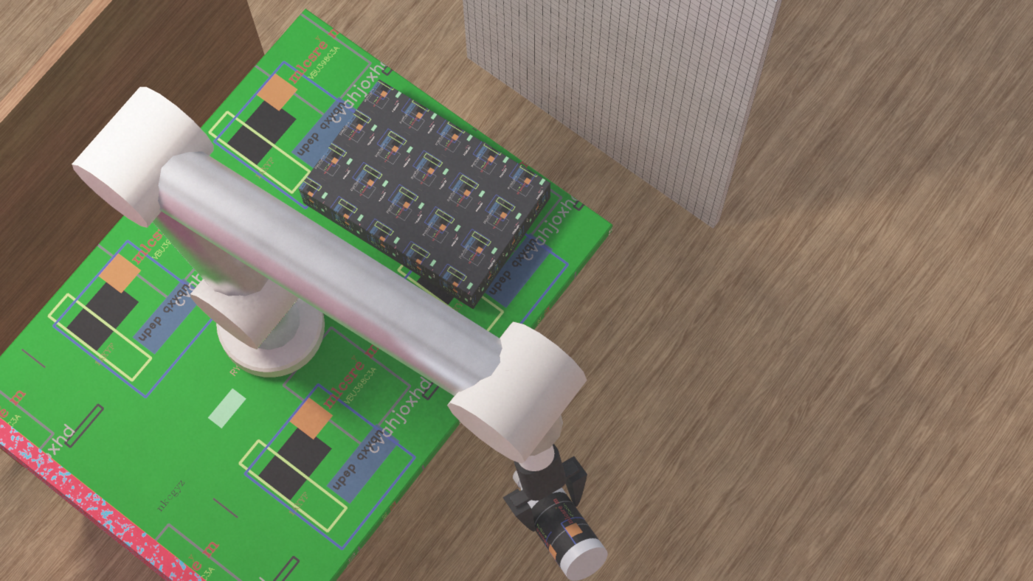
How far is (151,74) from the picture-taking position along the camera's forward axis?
2.72m

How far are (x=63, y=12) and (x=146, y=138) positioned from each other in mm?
1588

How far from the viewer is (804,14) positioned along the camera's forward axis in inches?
137.68

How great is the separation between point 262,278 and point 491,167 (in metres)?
0.40

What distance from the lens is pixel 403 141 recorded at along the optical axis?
251.5cm

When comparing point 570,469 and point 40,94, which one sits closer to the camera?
point 570,469

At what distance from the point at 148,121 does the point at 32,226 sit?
721 millimetres

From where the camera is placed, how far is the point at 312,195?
2.49 m

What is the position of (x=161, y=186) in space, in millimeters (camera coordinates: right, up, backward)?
(-396, 116, -2045)

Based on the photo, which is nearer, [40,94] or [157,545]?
[157,545]

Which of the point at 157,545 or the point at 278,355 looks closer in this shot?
the point at 157,545

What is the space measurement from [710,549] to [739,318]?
42.6 centimetres

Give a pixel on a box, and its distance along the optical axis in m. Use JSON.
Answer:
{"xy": [426, 193], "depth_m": 2.491}

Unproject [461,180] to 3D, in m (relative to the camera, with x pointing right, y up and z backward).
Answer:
(-0.075, 0.150, -2.497)

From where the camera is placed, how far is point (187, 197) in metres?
2.04

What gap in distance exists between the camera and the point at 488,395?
2019mm

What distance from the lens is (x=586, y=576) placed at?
7.426 feet

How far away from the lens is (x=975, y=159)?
340.3 cm
